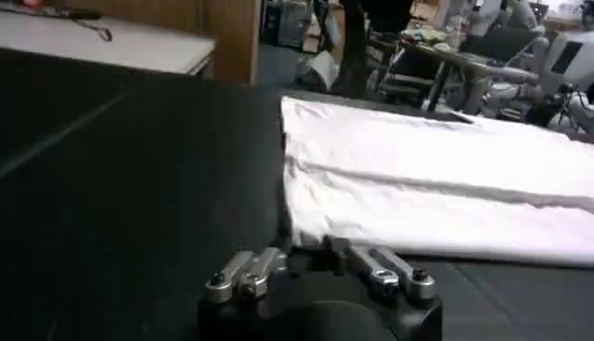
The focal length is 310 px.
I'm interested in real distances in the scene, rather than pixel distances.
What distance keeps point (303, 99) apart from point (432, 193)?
31.5cm

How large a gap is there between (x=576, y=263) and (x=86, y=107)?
55.3cm

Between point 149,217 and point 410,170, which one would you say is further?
point 410,170

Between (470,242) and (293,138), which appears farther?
(293,138)

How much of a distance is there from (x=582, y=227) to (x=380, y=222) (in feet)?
0.688

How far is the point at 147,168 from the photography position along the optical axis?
30.1 cm

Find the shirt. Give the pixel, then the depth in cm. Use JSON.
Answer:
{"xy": [435, 175], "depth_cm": 34.9}

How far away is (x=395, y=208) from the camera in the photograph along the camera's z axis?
0.281 meters

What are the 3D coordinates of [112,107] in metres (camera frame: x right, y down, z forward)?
(-0.245, -0.085, 0.409)

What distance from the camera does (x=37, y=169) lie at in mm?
273

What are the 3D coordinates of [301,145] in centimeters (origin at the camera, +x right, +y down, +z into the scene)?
(0.8, -3.1, 38.1)

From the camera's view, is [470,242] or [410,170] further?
[410,170]

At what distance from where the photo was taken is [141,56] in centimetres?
69.6

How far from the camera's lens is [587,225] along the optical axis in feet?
0.983

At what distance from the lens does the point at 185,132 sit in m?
0.380

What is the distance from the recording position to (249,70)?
3.393 feet

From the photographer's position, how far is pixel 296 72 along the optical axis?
4.175 m

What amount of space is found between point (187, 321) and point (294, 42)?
6.152 m
